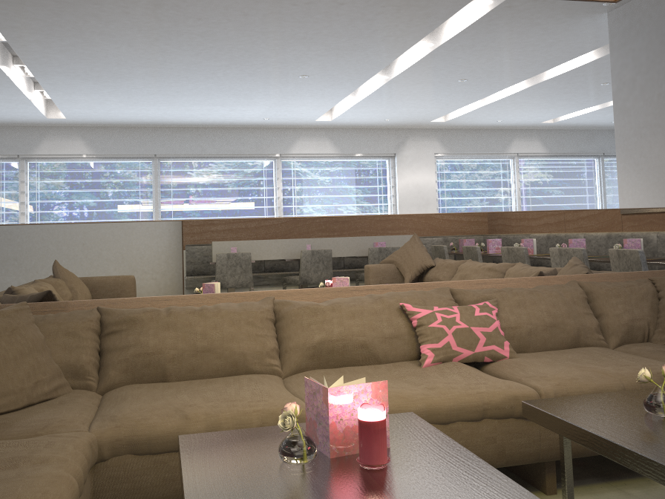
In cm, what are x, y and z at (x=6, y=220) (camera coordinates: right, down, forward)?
(-437, -38, 868)

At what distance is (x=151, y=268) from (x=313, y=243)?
714 mm

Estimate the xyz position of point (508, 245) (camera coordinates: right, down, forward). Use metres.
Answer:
(0.85, -0.02, 3.21)

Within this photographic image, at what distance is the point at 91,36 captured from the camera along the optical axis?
4.88 meters

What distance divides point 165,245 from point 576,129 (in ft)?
30.8

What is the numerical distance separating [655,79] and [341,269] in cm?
283

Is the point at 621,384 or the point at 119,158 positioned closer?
the point at 621,384

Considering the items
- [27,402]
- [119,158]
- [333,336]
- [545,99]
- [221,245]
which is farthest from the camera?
[119,158]

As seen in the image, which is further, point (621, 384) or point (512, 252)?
point (512, 252)

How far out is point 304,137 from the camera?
9.54m

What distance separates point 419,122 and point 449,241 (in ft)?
21.5

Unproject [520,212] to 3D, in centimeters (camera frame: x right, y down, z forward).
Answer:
(92, -18, 323)

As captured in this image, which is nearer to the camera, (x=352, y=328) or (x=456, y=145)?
(x=352, y=328)

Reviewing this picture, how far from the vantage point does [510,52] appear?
5.80 meters

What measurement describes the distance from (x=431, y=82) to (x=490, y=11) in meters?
2.20

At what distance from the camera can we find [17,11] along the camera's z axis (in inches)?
168

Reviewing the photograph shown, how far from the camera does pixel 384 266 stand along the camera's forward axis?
10.0 ft

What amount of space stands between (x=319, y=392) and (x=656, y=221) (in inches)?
100

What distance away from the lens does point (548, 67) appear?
6.41m

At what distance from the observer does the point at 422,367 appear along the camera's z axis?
258 cm

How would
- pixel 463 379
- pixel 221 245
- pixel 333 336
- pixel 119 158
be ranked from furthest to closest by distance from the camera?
1. pixel 119 158
2. pixel 221 245
3. pixel 333 336
4. pixel 463 379

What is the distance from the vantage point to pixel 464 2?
4.46m

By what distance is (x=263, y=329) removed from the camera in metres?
2.62
